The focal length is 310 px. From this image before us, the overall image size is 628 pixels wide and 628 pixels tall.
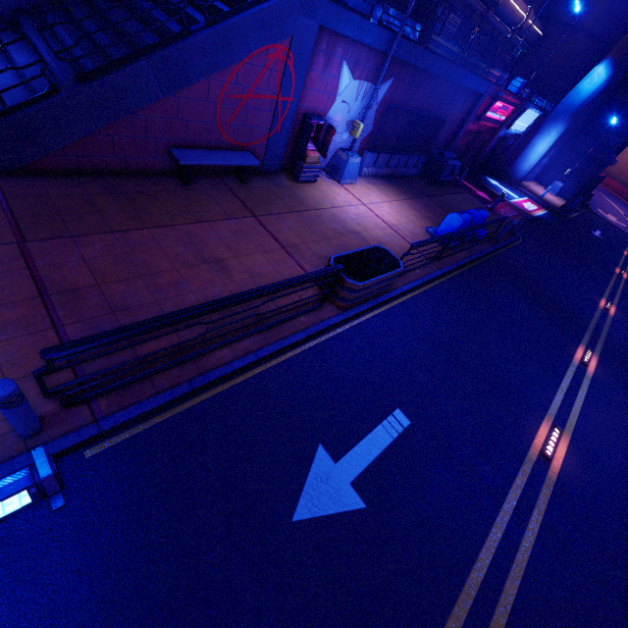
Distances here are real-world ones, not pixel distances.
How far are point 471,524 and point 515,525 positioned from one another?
3.17 feet

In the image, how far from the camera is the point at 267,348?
5.92m

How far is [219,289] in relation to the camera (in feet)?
21.3

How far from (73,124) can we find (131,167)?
1.48m

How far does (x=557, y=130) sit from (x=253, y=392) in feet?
95.8

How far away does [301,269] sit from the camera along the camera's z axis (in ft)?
26.0

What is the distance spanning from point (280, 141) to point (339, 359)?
775cm

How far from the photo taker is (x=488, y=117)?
1792cm

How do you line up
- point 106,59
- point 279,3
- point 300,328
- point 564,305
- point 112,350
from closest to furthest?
point 112,350, point 300,328, point 279,3, point 106,59, point 564,305

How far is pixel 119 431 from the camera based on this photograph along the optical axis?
14.3 ft

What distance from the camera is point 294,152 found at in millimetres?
11016

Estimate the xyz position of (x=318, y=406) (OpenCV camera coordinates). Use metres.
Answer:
(0.08, 1.68, 5.70)

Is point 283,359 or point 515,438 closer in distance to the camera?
point 283,359

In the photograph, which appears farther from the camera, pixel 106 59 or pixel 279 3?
pixel 106 59

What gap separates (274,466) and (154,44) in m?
8.80

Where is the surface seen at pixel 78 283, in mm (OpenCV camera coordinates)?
(-4081, -537, 5453)

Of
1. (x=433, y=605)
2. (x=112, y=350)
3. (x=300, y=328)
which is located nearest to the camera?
(x=112, y=350)

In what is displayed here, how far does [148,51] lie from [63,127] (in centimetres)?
243

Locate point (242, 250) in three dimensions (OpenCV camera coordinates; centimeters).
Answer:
(-172, -153, 760)

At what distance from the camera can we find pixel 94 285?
218 inches

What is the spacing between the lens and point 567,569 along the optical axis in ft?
17.4

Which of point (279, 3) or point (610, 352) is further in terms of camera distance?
point (610, 352)

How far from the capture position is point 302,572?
4.02m
